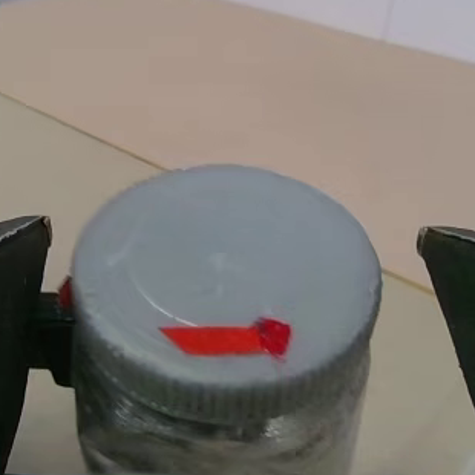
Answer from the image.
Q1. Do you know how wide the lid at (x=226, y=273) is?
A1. 4.3 cm.

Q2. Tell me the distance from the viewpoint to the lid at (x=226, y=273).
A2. 8.1 cm.

